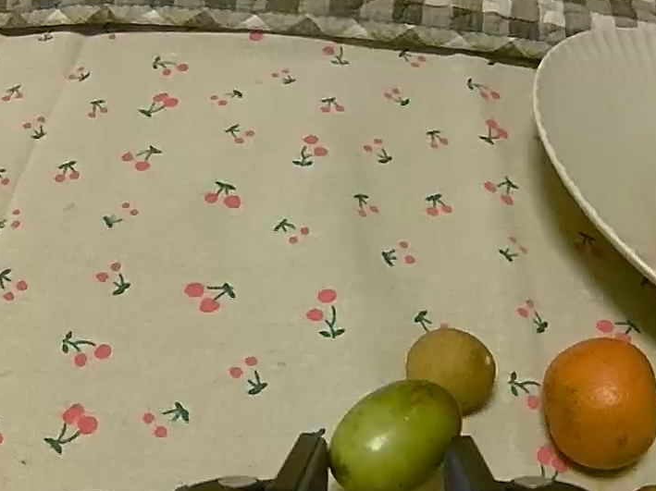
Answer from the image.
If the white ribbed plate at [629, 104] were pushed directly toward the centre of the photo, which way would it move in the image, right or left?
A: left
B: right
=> A: left
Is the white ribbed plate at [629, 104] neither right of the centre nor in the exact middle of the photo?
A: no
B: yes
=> A: no
